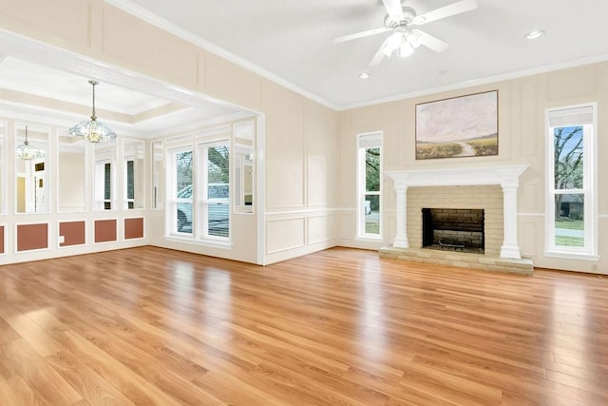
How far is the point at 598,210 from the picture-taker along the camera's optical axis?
14.3 feet

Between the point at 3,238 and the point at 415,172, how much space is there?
715cm

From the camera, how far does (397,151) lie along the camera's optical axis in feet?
19.7

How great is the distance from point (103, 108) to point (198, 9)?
4.15m

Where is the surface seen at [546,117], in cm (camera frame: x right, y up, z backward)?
(367, 129, -470)

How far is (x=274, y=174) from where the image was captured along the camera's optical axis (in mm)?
5188

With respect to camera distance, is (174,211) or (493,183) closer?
(493,183)

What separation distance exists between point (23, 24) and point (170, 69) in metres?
1.26

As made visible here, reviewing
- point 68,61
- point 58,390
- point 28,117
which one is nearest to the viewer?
point 58,390

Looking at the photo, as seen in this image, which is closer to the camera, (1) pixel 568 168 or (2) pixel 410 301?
(2) pixel 410 301

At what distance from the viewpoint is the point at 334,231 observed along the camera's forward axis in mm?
6801

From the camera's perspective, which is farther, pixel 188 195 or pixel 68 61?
pixel 188 195

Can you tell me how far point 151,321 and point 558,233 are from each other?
559cm

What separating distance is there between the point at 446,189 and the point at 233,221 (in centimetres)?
384

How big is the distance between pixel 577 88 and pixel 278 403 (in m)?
5.67

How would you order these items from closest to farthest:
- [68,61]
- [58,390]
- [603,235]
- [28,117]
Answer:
[58,390], [68,61], [603,235], [28,117]

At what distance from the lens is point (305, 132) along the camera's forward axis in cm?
588

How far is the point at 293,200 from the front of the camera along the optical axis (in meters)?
5.60

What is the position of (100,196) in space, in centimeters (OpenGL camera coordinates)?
(-459, 15, -700)

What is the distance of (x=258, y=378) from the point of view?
6.28ft

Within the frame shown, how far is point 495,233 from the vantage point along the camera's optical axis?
5125 mm

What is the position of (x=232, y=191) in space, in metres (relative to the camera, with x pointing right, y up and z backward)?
(-1.27, 0.20, -5.48)

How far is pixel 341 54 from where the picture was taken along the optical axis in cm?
421
